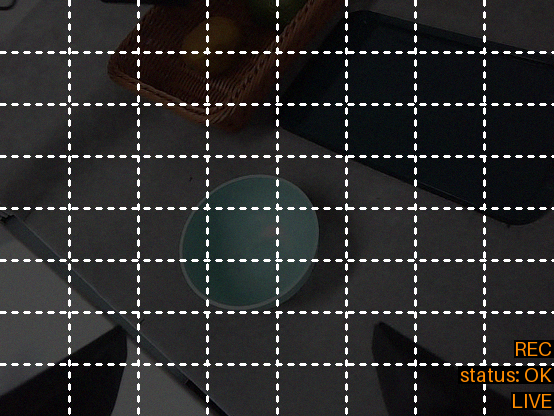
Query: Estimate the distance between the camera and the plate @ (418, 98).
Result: 419 millimeters.
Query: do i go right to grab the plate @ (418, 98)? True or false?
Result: True.
